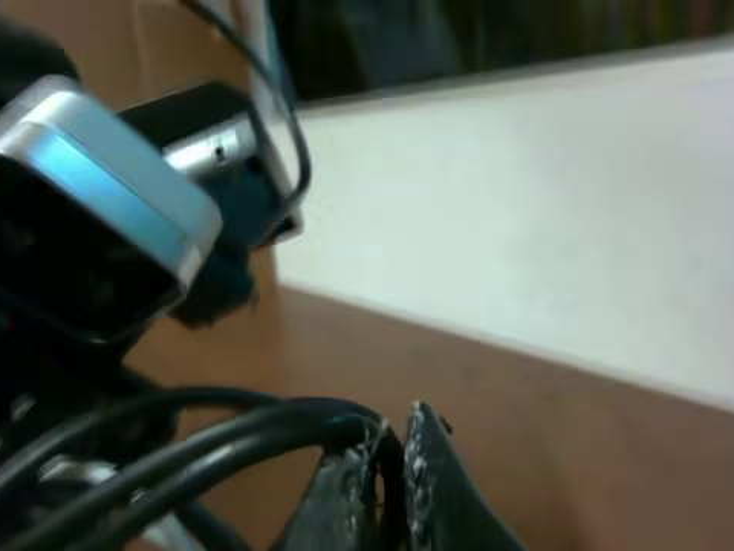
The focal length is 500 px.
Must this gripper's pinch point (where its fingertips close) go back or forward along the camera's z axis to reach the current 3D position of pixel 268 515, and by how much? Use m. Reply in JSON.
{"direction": "forward", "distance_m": 0.325}

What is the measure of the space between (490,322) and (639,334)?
0.212 metres

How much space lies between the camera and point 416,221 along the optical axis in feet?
2.657

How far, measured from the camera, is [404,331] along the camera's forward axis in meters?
0.777

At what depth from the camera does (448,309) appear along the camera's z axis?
79.6cm

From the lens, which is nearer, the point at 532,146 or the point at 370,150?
the point at 532,146

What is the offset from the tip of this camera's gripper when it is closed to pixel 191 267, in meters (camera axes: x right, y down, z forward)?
(-0.038, -0.036, 0.008)

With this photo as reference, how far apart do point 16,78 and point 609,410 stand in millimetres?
562

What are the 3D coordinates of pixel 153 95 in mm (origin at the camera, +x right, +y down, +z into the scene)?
(-394, -333, 921)

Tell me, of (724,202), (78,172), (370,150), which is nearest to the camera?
(78,172)

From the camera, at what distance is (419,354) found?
69.4 centimetres

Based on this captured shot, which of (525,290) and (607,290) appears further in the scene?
(525,290)

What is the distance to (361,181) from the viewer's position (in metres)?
0.886

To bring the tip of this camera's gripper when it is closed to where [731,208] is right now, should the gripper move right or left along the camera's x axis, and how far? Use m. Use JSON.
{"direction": "right", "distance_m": 0.369}

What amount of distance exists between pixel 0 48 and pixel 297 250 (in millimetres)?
921

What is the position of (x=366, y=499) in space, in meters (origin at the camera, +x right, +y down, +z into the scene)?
(0.000, 0.030, 0.067)

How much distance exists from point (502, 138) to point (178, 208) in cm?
62.9

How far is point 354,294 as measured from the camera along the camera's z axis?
0.968m

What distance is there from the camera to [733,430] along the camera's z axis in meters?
0.474

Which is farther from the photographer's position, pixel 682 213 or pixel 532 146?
pixel 532 146

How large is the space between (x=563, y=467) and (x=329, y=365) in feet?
1.100

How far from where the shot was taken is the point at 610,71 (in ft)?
1.790

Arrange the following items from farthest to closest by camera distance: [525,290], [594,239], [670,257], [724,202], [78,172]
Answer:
[525,290] → [594,239] → [670,257] → [724,202] → [78,172]

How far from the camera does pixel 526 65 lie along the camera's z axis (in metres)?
0.653

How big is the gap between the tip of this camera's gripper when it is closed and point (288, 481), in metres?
0.403

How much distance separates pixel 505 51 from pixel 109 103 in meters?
0.673

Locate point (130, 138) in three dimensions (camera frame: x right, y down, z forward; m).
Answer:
(-0.047, -0.027, 0.099)
